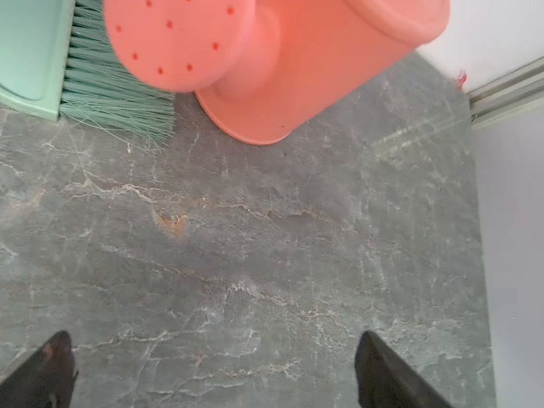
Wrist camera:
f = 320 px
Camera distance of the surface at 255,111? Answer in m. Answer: 0.189 m
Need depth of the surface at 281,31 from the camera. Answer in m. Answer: 0.146 m
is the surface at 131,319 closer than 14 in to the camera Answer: yes
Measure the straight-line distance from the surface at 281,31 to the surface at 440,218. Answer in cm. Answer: 25.9 cm
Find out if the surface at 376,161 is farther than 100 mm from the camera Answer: yes
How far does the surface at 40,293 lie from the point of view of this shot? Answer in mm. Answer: 136 mm
